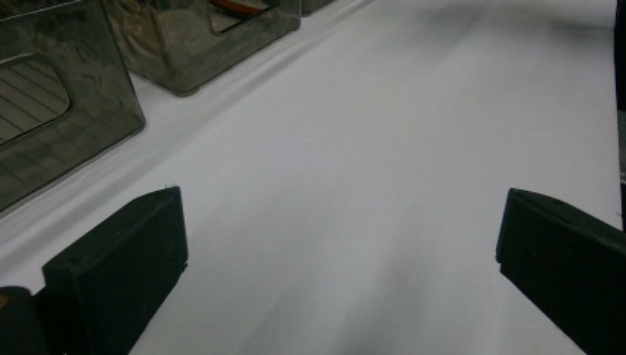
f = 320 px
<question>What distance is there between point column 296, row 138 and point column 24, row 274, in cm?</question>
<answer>14.5 centimetres</answer>
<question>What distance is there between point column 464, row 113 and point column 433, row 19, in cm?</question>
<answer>16.6 centimetres</answer>
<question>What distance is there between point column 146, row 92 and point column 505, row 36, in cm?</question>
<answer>33.8 centimetres</answer>
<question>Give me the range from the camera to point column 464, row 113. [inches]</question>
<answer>9.0 inches</answer>
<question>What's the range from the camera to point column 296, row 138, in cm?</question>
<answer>20.1 centimetres</answer>
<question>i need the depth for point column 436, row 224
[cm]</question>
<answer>16.3 centimetres</answer>
